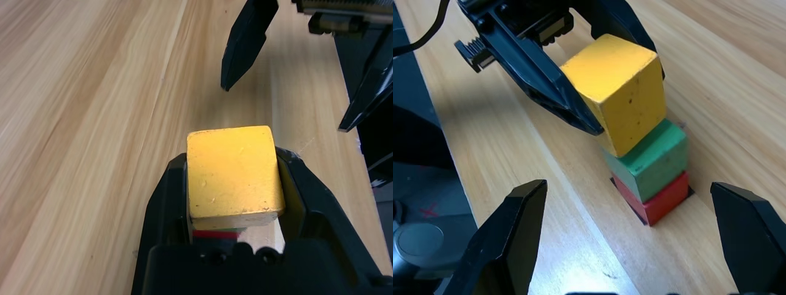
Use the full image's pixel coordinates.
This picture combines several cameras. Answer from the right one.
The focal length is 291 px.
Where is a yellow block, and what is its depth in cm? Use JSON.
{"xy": [617, 88], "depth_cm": 13.4}
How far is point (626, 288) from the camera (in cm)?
20.8
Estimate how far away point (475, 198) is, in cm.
28.0
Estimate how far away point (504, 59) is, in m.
0.15
